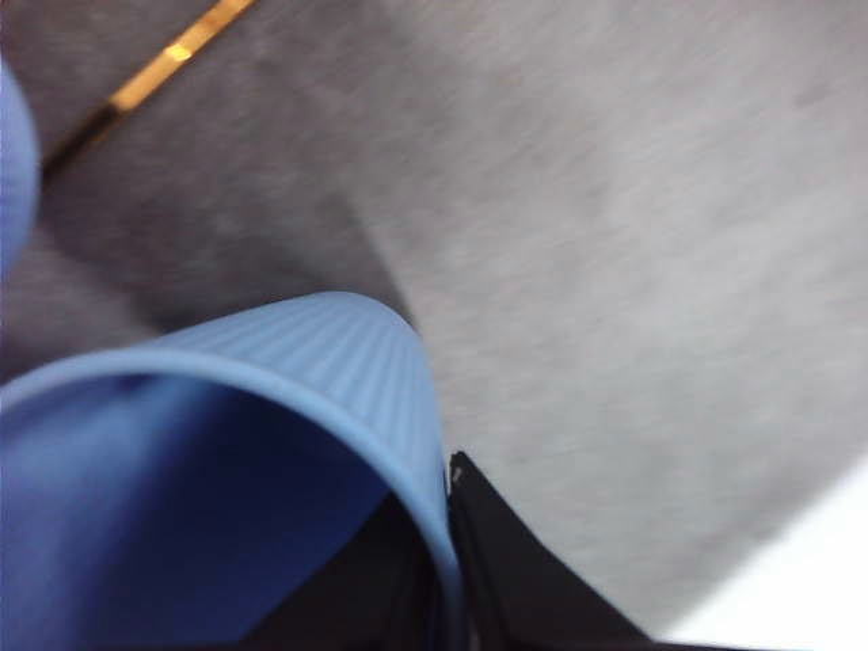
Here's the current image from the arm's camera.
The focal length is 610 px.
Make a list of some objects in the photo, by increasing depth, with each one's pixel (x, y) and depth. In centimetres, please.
- blue object: [19, 171]; 13.6 cm
- gold metal strip: [140, 87]; 17.9 cm

